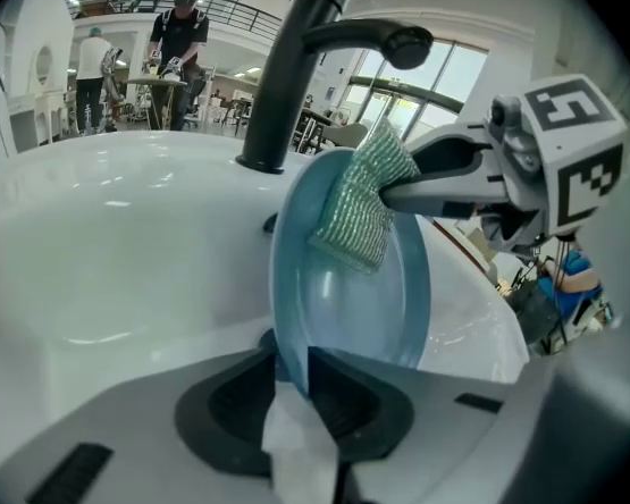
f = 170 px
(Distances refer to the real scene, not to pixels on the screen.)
The estimated distance from the spot at (441, 177) to the spot at (411, 179) is 2.5 centimeters.
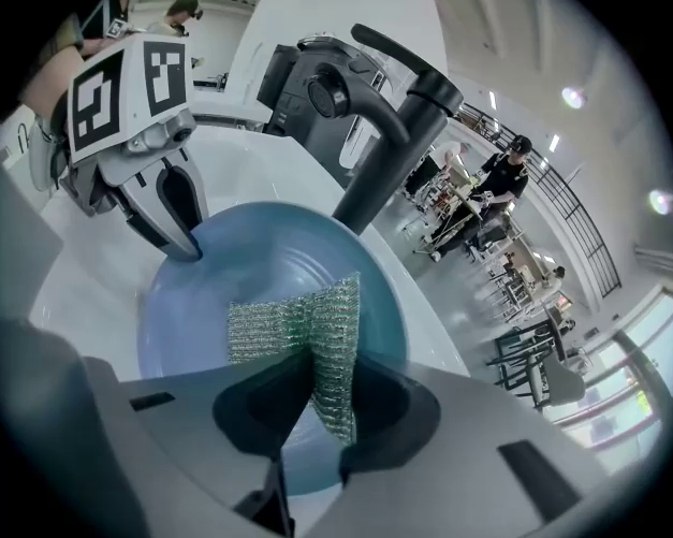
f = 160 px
The estimated distance from the spot at (287, 173) to the spot at (202, 230) is 18.6 centimeters.
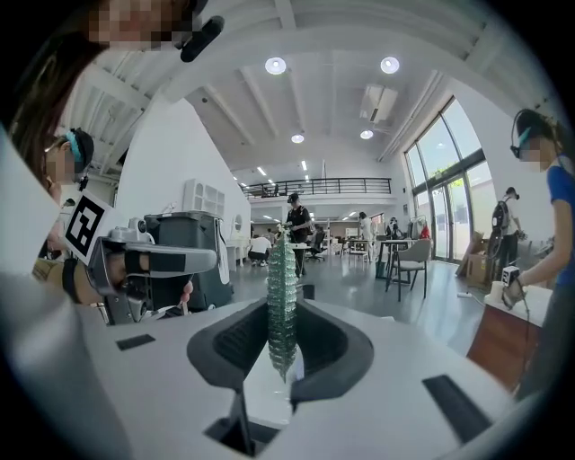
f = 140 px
The estimated distance from the spot at (216, 162) to the spot at (406, 234) is 659.8 centimeters.
